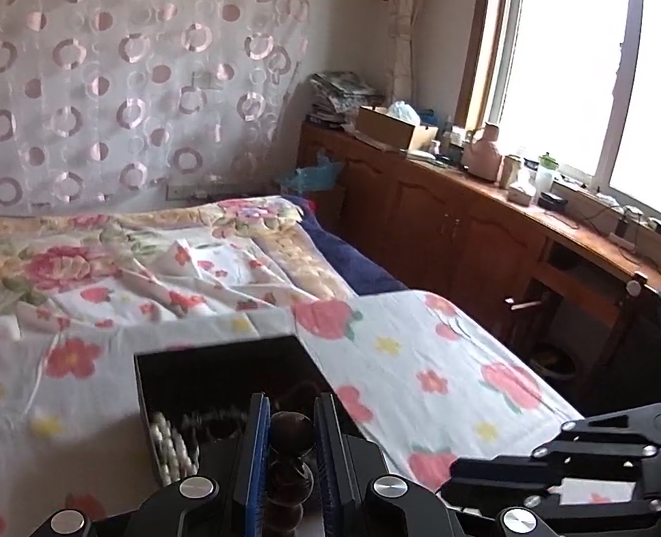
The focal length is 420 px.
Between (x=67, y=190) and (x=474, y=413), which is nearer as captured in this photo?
(x=474, y=413)

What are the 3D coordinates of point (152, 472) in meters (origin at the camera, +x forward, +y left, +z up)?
(0.242, 0.119, -0.137)

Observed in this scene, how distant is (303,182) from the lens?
192.4 centimetres

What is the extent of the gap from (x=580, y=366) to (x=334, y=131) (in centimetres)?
163.0

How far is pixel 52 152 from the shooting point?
1589mm

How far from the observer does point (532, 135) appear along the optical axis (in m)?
1.78

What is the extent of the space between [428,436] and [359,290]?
0.81 meters

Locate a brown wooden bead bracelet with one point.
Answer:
[283,492]

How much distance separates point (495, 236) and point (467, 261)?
0.511 feet

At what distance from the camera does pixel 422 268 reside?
1.74 metres

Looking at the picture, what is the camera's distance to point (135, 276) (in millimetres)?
933

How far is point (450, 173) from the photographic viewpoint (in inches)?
65.00

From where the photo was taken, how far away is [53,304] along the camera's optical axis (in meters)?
0.77

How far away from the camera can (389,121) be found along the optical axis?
1.84 meters

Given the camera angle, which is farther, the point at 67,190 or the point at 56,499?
the point at 67,190

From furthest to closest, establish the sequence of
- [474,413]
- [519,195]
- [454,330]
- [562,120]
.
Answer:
[562,120] > [519,195] > [454,330] > [474,413]

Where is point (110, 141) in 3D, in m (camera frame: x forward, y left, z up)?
(1.745, 1.029, 0.626)

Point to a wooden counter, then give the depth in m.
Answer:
(499, 218), 1.428 m

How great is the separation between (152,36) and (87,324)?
60.14 inches
